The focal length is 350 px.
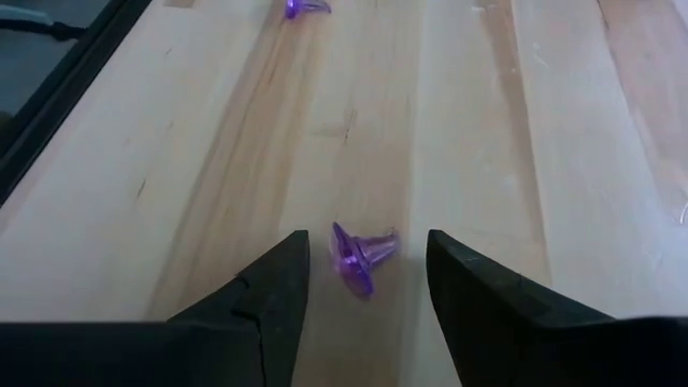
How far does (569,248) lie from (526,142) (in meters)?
0.044

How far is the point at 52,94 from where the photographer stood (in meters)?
0.146

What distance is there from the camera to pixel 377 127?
14.0cm

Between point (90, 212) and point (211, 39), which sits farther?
point (211, 39)

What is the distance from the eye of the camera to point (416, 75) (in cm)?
15.5

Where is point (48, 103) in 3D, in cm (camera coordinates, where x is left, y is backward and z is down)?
(12.1, -14.3, -3.6)

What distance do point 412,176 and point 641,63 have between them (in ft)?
0.426

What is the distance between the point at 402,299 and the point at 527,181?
0.214 feet

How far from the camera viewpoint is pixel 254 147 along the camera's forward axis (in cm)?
13.4

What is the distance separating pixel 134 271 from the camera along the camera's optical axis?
4.30 inches

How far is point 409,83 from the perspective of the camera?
152mm

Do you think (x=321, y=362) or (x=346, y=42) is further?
(x=346, y=42)

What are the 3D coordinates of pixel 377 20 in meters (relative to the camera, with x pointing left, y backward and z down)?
(-0.018, -0.174, -0.085)

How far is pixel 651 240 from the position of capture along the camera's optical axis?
4.60 inches

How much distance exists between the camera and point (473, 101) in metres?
0.147

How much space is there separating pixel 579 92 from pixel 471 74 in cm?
4.7

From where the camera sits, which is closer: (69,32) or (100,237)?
(100,237)
